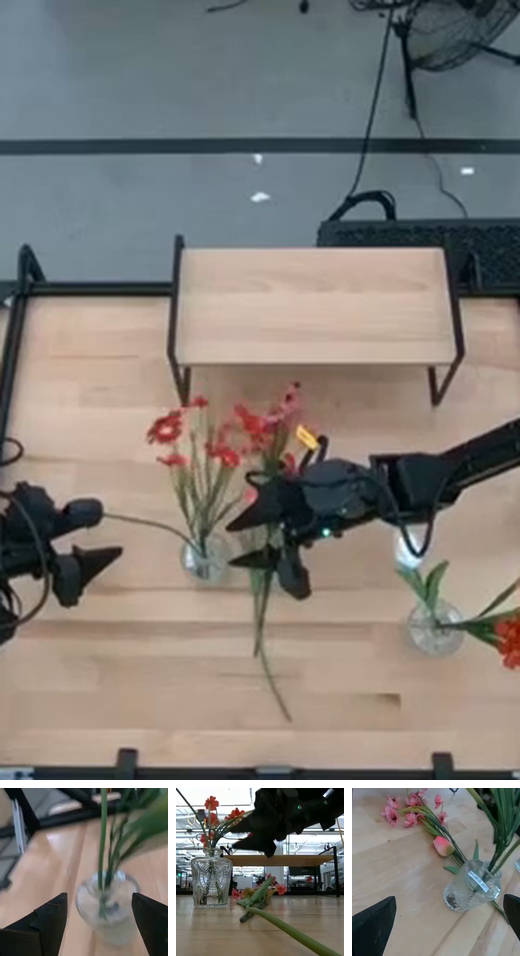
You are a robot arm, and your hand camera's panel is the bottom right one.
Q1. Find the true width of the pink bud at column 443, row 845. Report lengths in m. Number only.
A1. 0.044

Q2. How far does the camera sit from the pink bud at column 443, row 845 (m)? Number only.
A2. 0.313

